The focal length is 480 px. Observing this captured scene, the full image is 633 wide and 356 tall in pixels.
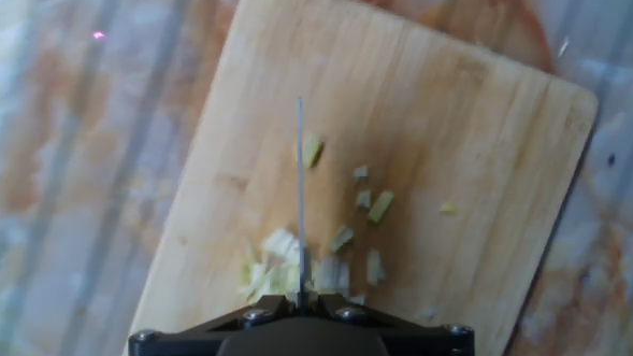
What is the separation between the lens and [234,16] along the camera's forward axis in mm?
305

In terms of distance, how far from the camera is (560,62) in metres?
0.326

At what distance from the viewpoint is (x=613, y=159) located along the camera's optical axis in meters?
0.337

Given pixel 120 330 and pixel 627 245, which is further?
pixel 627 245

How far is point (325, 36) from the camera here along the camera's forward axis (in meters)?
0.294

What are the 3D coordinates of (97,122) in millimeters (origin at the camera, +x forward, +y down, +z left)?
(306, -35, 139)

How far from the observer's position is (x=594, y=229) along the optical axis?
0.342m

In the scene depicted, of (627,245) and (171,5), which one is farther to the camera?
(627,245)

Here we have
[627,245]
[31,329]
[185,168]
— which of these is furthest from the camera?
[627,245]

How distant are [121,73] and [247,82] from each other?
0.082m

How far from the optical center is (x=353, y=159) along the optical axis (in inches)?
11.98

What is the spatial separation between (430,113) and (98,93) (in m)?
0.209

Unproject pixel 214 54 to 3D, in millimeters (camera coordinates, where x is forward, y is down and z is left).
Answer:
(307, -79, 65)

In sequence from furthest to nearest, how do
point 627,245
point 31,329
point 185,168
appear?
point 627,245 → point 31,329 → point 185,168

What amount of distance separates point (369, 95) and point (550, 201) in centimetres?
13.8

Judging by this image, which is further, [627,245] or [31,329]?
[627,245]

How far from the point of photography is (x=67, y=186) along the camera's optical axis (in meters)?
0.309

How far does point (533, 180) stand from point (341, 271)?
0.451 ft

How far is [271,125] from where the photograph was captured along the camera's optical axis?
29.7 cm

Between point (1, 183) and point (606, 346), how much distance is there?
1.391 feet

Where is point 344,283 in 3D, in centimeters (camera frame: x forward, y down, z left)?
(31.3, 6.7, -1.8)

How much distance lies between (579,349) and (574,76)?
0.191m

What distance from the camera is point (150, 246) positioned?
31.8 centimetres
